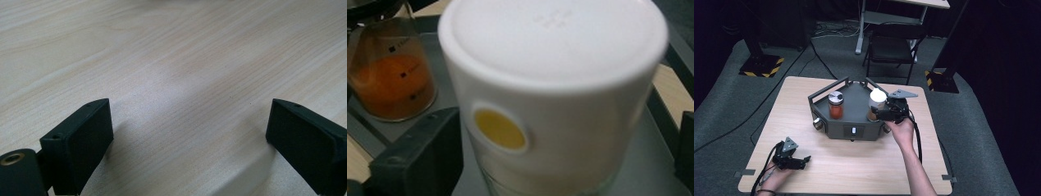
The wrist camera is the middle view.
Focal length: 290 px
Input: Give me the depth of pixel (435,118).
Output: 8.8 cm.
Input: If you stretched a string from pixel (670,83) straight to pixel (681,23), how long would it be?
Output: 163.0 cm.
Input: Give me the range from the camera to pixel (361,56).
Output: 19.1 cm.
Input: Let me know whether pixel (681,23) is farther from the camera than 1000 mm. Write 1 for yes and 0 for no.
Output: 1
